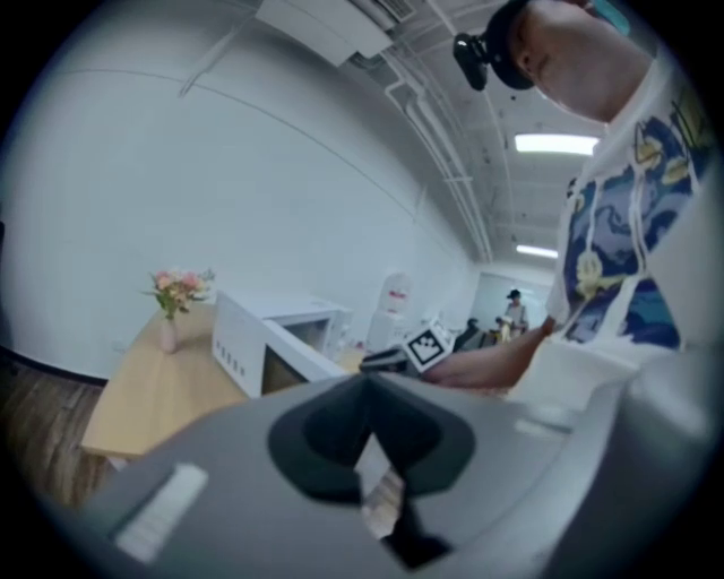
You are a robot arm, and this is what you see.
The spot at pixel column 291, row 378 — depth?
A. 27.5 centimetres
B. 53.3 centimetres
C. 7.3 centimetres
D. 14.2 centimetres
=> A
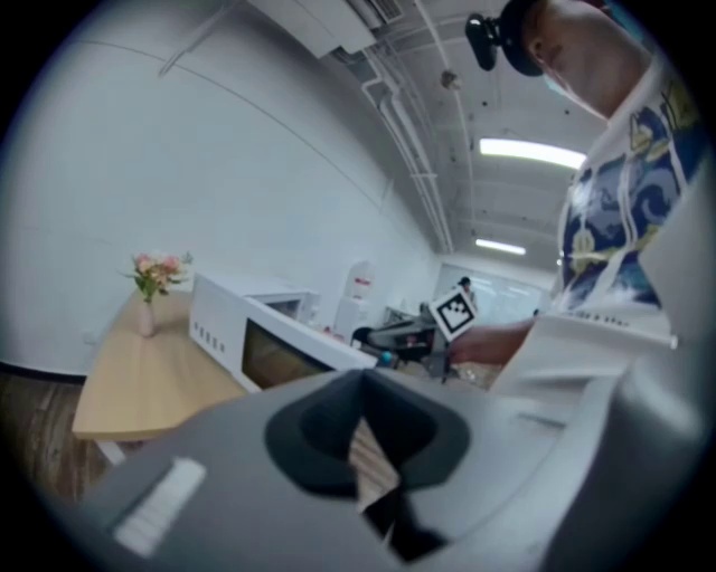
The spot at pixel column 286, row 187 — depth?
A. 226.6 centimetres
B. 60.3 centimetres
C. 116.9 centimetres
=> C
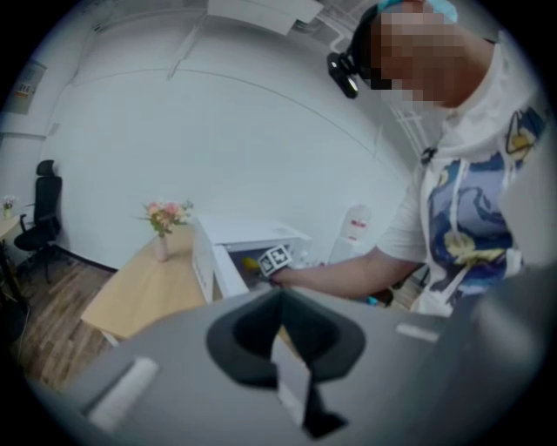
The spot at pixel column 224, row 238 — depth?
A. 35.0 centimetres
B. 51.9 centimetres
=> A
